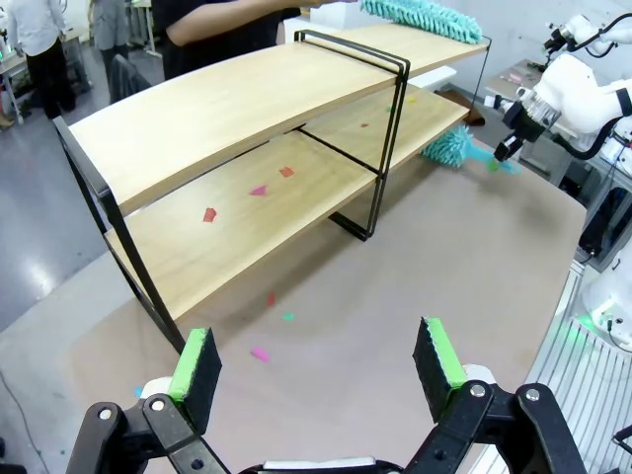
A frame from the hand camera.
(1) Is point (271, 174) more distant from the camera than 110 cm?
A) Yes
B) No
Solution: B
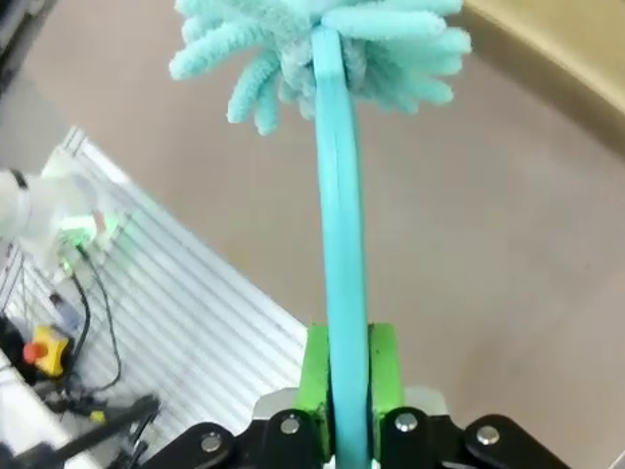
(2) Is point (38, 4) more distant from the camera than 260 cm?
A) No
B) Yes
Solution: A
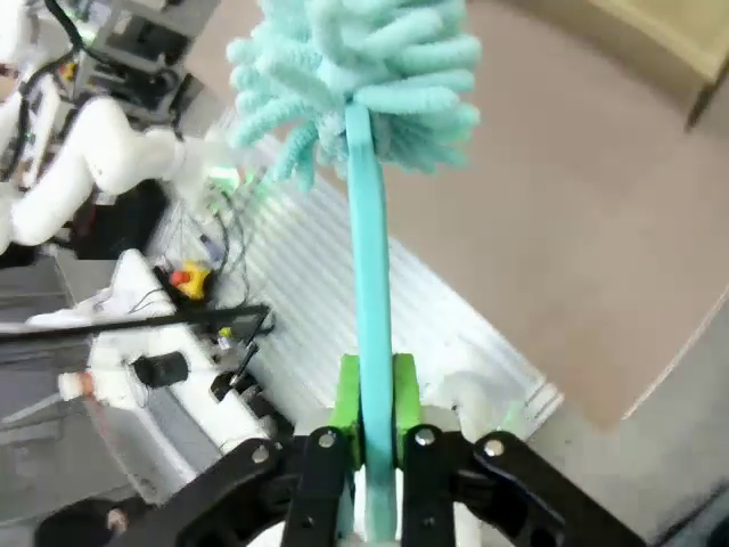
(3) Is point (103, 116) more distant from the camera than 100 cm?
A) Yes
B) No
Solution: B
